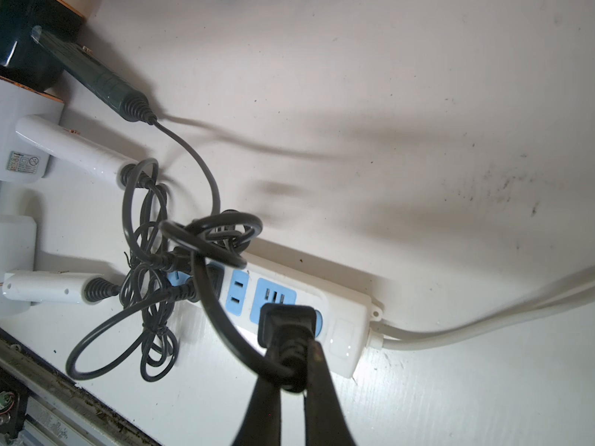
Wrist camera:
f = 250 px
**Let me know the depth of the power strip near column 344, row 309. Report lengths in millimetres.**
Approximately 175 millimetres.

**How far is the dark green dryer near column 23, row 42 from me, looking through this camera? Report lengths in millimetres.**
Approximately 269 millimetres.

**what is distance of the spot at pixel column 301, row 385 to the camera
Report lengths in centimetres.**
Approximately 7.9 centimetres.

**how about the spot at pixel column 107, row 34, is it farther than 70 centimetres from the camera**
No.

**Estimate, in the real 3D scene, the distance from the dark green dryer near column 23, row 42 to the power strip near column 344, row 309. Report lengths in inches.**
Approximately 17.2 inches.

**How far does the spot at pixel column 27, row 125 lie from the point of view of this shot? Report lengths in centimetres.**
Approximately 26.8 centimetres.

